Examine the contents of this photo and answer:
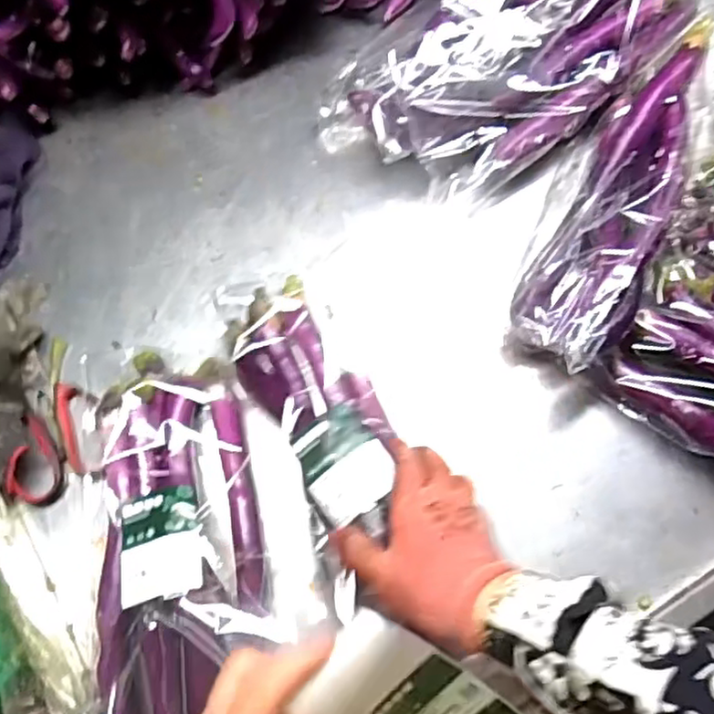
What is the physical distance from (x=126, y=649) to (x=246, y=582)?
9.5 centimetres

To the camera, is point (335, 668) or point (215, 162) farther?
point (215, 162)

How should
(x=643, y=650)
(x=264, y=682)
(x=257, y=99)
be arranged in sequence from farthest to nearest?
(x=257, y=99)
(x=643, y=650)
(x=264, y=682)

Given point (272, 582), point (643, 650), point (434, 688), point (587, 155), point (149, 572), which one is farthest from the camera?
point (587, 155)

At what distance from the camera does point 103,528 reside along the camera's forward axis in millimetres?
525

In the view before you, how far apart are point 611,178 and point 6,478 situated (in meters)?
0.55

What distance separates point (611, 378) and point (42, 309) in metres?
0.51

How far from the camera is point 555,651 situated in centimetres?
35.0

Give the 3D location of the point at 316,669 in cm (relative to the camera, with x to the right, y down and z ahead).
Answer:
(-2.0, 15.8, 32.6)

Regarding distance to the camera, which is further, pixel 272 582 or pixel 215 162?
pixel 215 162

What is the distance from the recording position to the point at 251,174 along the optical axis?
66.7 centimetres

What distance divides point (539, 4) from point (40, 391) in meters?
0.58

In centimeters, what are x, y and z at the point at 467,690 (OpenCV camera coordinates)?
(7.1, 21.6, 41.3)

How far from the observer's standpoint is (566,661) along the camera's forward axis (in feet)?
1.16

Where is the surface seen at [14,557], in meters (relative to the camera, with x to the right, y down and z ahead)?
(-0.274, 0.162, 0.533)

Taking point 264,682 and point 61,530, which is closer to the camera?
point 264,682

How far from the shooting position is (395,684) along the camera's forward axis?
37.6 cm

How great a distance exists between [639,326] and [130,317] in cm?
45.0

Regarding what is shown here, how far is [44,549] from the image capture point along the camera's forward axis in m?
0.55

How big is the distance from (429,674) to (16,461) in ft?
1.21

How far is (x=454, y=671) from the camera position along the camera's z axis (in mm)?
399

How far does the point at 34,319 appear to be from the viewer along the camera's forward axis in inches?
24.34

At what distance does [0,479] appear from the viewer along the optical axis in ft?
1.77
